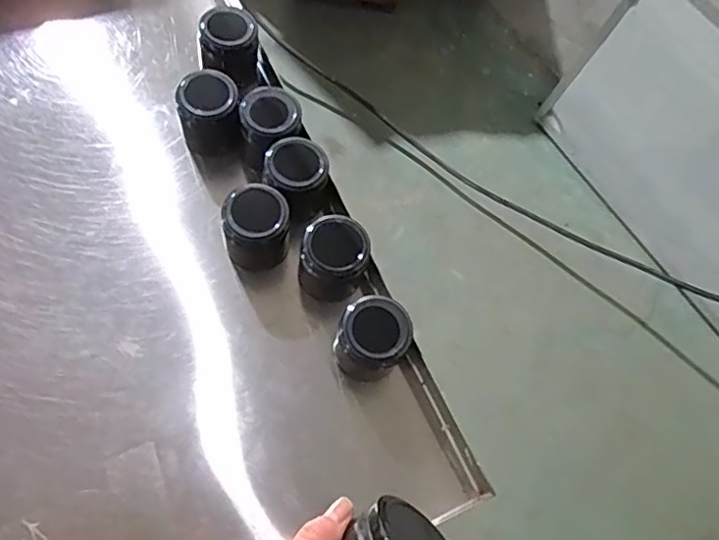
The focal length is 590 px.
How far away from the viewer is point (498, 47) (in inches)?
61.97

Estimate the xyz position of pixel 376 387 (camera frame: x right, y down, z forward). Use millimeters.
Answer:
(16, 116, 584)

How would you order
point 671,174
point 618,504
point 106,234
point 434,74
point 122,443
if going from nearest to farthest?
1. point 122,443
2. point 106,234
3. point 618,504
4. point 671,174
5. point 434,74

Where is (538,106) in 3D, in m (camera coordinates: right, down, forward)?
(0.464, -0.426, 1.566)

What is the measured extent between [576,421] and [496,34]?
1.00 meters

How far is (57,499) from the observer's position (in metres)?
0.50

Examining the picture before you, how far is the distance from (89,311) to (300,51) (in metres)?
1.13

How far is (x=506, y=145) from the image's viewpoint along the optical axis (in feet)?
5.20

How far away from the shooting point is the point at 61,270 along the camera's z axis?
1.934 feet

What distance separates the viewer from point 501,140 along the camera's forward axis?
62.40 inches

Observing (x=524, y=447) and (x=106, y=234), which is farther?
(x=524, y=447)

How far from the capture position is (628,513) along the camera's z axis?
3.942ft

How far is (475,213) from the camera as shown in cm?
144.6

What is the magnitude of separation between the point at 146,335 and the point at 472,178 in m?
1.17

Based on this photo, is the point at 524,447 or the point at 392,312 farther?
the point at 524,447

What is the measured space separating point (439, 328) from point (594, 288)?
0.37 meters

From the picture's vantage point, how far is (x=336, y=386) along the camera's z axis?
577mm

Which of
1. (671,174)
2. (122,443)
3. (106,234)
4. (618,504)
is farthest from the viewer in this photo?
(671,174)

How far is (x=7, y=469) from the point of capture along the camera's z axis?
0.51 meters

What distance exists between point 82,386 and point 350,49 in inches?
49.18

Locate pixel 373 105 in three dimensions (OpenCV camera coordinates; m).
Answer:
(0.034, -0.428, 1.536)

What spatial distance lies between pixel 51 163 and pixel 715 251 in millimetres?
1341

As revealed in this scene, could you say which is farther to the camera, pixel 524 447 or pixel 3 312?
pixel 524 447
